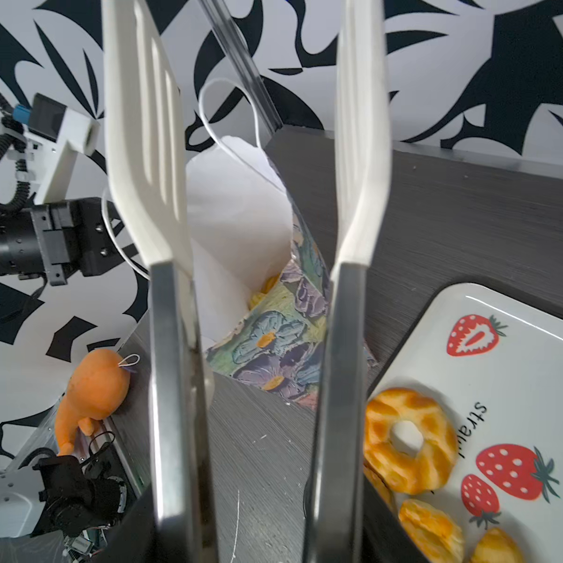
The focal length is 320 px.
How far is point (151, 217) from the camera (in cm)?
6.8
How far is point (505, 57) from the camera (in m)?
0.372
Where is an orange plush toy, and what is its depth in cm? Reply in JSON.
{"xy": [98, 384], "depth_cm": 58.0}
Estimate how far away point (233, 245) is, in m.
0.460
